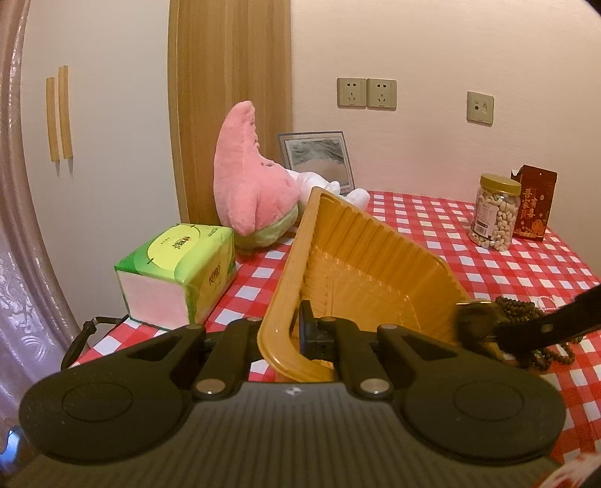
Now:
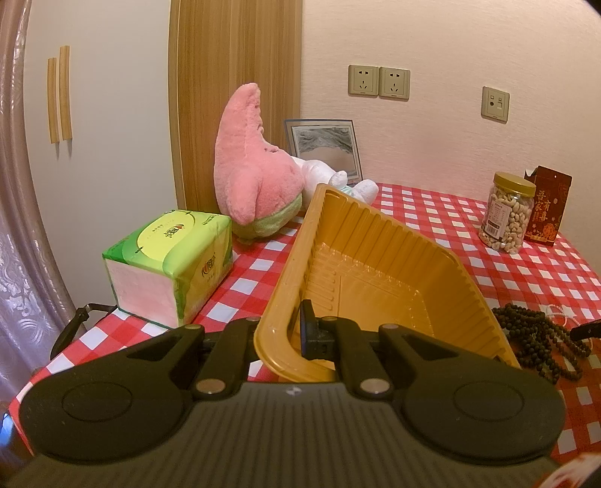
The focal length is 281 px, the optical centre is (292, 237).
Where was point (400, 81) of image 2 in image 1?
[387, 91]
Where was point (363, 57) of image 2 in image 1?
[351, 70]
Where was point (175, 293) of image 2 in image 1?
[186, 300]
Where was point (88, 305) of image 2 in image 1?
[96, 318]
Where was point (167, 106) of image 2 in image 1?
[168, 125]
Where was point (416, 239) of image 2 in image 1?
[407, 245]
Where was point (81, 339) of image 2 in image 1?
[95, 347]
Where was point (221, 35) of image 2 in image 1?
[215, 55]
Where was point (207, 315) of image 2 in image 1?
[215, 321]
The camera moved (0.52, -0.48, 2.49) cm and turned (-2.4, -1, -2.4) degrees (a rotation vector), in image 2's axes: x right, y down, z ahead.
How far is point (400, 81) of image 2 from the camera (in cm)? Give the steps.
Same point in image 1: (387, 91)
Lens distortion: too large to triangulate
Depth by eye ≈ 62.4 cm
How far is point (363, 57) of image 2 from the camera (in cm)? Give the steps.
Same point in image 1: (351, 70)
Lens distortion: too large to triangulate
Depth by eye ≈ 62.9 cm
